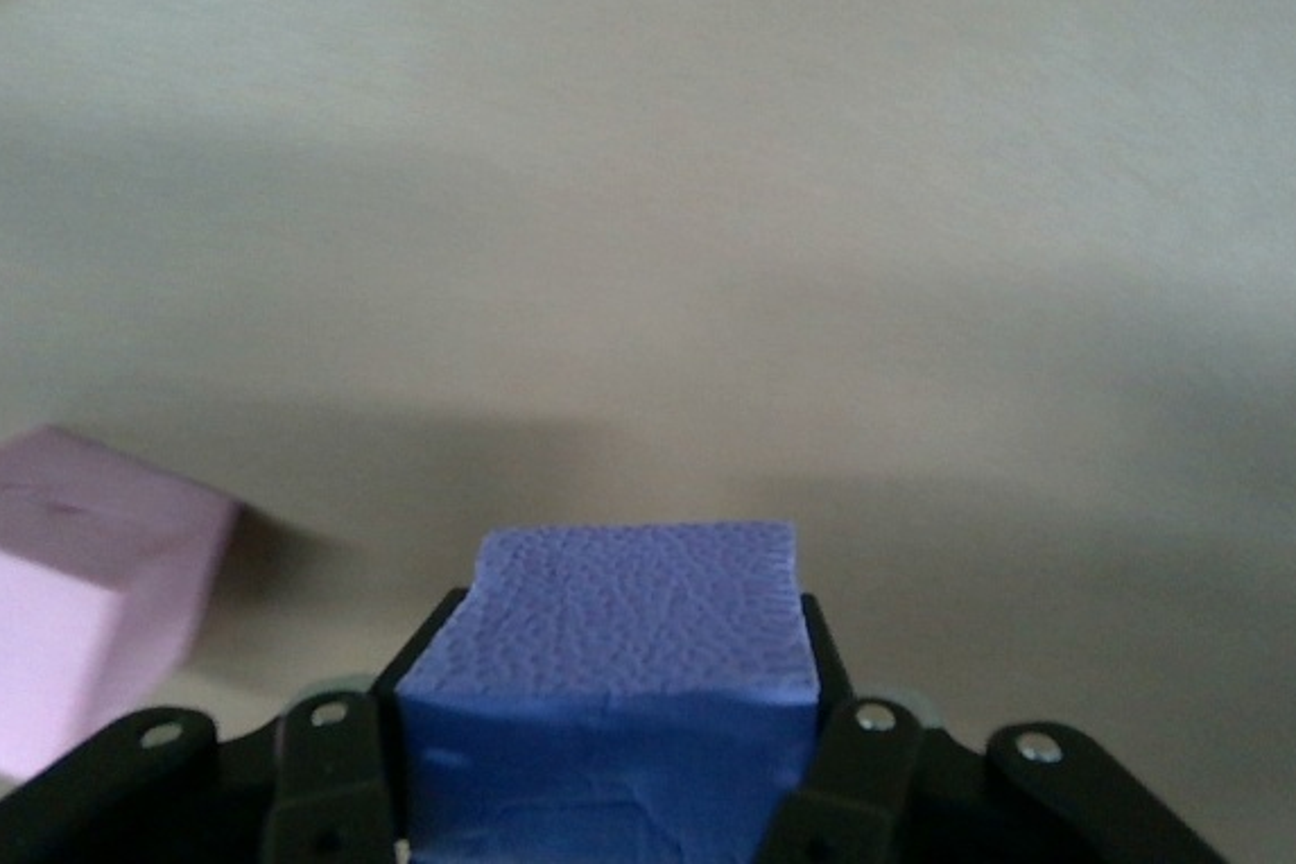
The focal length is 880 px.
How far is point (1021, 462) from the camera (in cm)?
26.4
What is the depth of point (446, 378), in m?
0.26
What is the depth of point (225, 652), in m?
0.28
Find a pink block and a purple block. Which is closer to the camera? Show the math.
Pink block: pixel (87, 553), depth: about 21.9 cm
Purple block: pixel (611, 704), depth: about 11.8 cm
Compare the depths: 11.8 < 21.9
Closer: purple block
